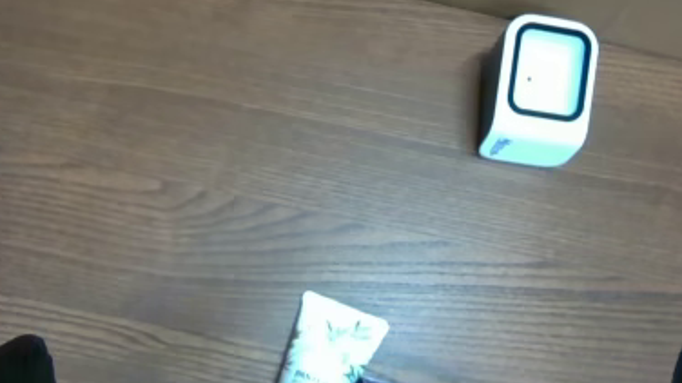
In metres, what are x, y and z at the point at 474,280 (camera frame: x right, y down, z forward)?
(0.123, 0.082, 0.547)

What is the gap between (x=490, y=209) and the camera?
1.865 feet

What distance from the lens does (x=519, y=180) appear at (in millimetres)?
580

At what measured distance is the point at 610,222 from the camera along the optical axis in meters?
0.579

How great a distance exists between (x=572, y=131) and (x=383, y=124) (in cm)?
17.7

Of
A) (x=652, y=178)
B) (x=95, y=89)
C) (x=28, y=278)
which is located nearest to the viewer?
(x=28, y=278)

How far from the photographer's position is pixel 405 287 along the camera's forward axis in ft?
1.766

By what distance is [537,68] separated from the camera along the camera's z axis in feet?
1.728

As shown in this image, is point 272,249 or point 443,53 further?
point 443,53

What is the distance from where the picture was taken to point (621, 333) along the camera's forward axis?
1.799 ft

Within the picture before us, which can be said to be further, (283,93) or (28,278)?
(283,93)

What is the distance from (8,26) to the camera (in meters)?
0.565

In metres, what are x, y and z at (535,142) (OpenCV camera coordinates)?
(0.181, -0.046, 0.539)

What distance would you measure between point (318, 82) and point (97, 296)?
0.921 feet

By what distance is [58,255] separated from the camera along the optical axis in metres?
0.512

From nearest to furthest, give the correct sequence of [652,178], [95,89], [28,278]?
[28,278] < [95,89] < [652,178]

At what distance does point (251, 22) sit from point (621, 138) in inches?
15.85

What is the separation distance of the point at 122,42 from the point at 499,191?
0.397 m

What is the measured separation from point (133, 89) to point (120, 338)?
0.749 feet

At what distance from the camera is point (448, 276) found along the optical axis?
0.545 m

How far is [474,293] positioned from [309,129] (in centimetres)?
21.8

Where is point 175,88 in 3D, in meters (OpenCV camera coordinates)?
(-0.159, -0.100, 0.566)

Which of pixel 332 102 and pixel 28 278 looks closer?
pixel 28 278
